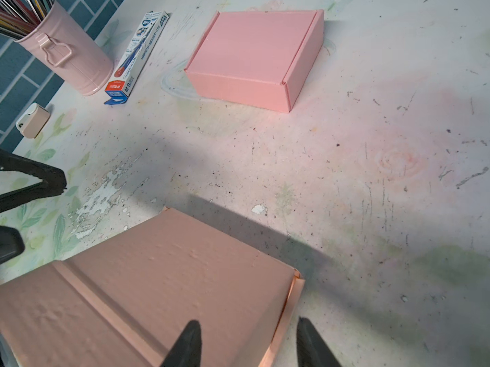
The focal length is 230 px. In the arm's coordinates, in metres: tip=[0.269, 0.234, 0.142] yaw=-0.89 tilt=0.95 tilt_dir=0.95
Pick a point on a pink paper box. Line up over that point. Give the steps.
Pink paper box: at (253, 57)
Spot straight below the gripper: (288, 322)
Error right in the image ≈ -0.012 m
Error up in the image ≈ 0.266 m
Image right, in the arm's axes = (cos(yaw), sin(yaw)) = (cos(-0.89), sin(-0.89)) = (0.629, -0.777)
Image up, in the arm's axes = (-sin(yaw), cos(yaw)) = (0.777, 0.629)
Move = error right × image right + error up × image up = -0.012 × (0.629, -0.777) + 0.266 × (0.777, 0.629) = (0.199, 0.177) m
Target = tip + move = (0.269, 0.234) + (0.199, 0.177) = (0.468, 0.411) m
Distance to move = √(0.199² + 0.177²) = 0.266 m
Lined up to begin with (within 0.02 m)? 0.266 ≥ 0.02, so no
